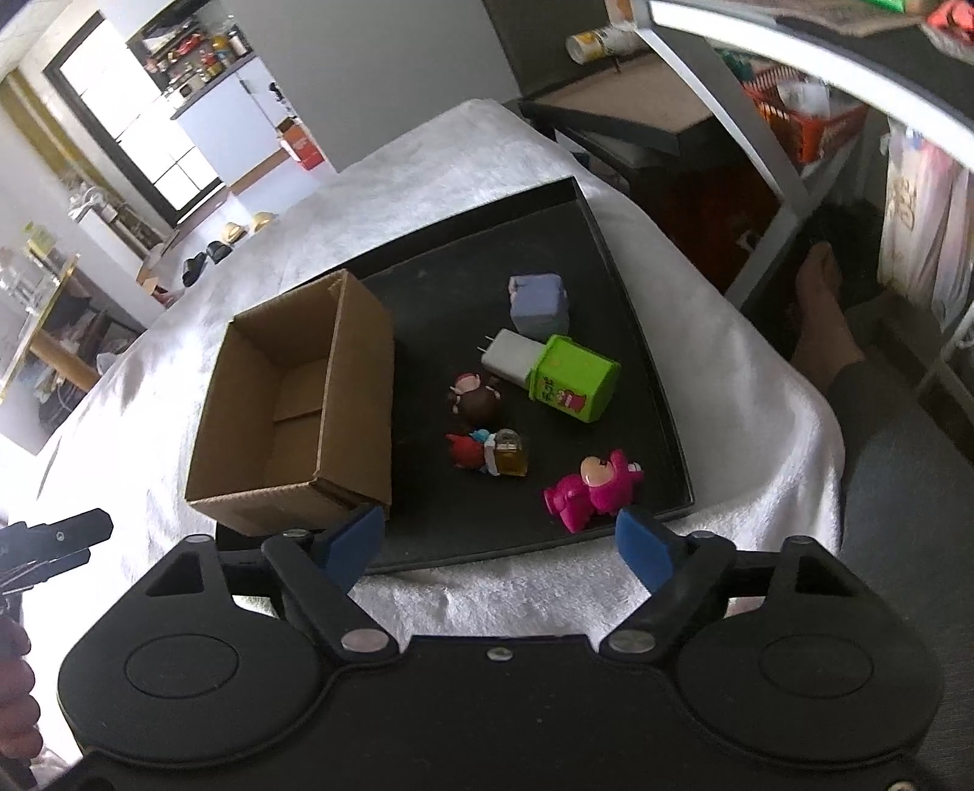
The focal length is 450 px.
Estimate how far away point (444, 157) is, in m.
0.57
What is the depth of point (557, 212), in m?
0.42
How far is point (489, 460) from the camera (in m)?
0.30
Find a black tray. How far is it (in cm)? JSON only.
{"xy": [441, 278], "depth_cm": 43.1}
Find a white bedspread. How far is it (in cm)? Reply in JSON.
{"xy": [762, 440], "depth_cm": 25.4}
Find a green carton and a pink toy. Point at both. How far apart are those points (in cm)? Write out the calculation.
Green carton: at (570, 377), depth ~ 28.6 cm
Pink toy: at (603, 487), depth ~ 25.9 cm
Offset in the image plane ~ 6.8 cm
Depth offset = 28.6 - 25.9 = 2.7 cm
Straight-line distance = sqrt(offset in the image plane**2 + depth offset**2) = sqrt(6.8**2 + 2.7**2) = 7.3 cm
